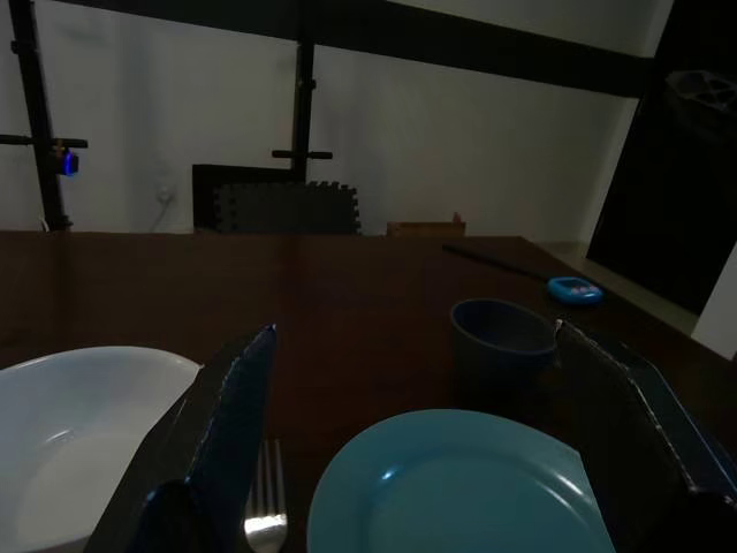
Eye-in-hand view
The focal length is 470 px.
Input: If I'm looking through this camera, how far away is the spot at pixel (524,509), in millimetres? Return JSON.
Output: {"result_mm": 299}
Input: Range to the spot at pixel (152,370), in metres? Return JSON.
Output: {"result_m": 0.317}
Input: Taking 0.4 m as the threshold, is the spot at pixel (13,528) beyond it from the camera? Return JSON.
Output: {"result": false}
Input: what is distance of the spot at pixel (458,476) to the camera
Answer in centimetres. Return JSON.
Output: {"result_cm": 31.9}
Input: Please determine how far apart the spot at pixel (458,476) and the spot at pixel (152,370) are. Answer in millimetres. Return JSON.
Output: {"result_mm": 222}
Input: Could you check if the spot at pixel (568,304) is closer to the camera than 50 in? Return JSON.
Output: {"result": true}
